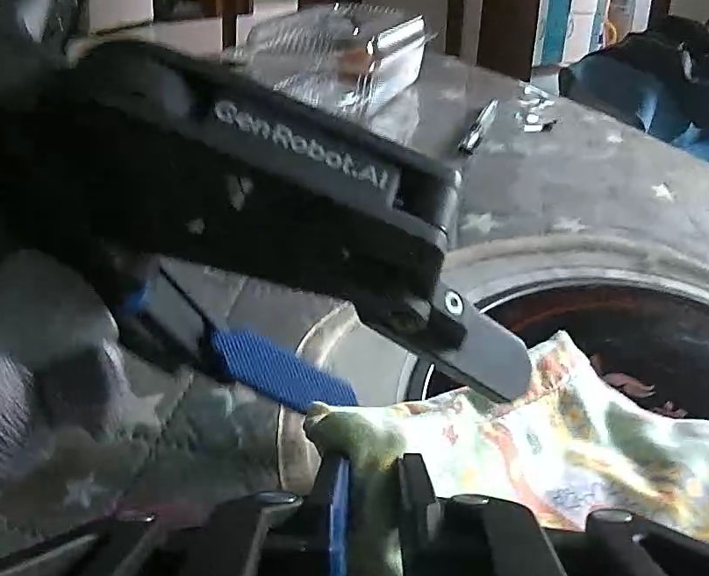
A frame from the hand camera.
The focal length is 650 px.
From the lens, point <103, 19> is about 401 cm away.
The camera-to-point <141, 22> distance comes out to 420 cm.
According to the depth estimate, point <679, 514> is 19 cm from the camera.
